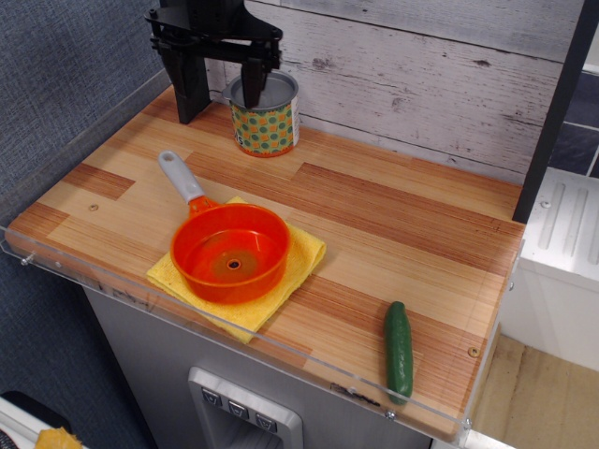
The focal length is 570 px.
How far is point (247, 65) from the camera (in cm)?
41.9
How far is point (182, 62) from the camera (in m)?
0.44
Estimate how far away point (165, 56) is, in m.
0.43
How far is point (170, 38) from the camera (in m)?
0.43
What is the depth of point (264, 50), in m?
0.42
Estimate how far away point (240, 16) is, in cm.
42.1
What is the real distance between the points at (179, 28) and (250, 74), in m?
0.06
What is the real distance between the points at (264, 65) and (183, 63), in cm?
6.8
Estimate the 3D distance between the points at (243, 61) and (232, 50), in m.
0.01
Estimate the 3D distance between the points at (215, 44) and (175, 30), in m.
0.03
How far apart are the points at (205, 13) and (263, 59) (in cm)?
5.2
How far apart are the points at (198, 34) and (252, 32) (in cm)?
3.8
